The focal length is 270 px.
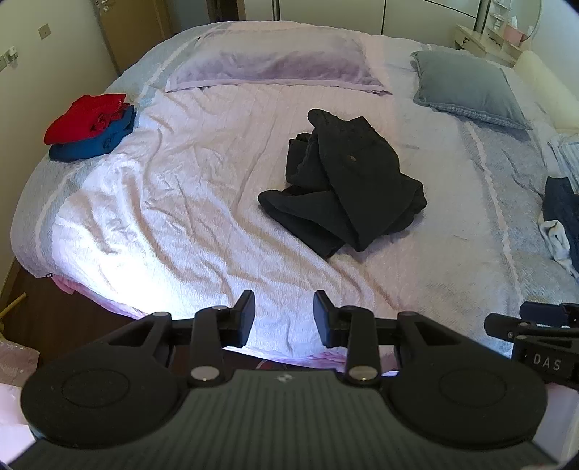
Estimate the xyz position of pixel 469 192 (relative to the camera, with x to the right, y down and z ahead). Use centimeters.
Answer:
(41.1, -10.8, 52.2)

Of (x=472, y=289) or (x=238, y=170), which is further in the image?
(x=238, y=170)

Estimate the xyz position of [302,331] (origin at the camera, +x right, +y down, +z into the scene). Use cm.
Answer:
(1.7, 14.0, 40.0)

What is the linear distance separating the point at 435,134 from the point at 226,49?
69.6 cm

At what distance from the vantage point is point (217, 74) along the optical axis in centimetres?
72.1

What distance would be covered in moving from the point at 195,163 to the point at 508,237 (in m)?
0.72

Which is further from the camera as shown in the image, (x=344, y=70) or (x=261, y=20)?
(x=261, y=20)

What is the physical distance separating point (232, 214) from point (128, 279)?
23.3cm

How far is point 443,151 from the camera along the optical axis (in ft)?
1.97

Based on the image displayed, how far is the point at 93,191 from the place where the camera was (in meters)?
0.54

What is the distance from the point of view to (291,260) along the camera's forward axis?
43.4 cm

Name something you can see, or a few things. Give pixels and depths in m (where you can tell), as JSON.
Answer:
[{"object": "bed", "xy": [173, 216], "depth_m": 0.488}, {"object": "lilac pillow", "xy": [271, 65], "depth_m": 0.714}, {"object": "folded red garment", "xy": [84, 118], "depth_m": 0.530}, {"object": "dresser", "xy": [485, 39]}, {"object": "grey pillow", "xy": [466, 86], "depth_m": 0.626}]

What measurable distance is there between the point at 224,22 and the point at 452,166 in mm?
1298

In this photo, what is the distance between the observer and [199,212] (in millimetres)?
496

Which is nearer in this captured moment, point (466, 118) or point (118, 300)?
point (118, 300)

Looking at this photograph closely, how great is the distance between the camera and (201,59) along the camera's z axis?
70.4cm

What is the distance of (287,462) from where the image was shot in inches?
1.45

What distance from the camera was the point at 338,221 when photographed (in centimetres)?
43.2
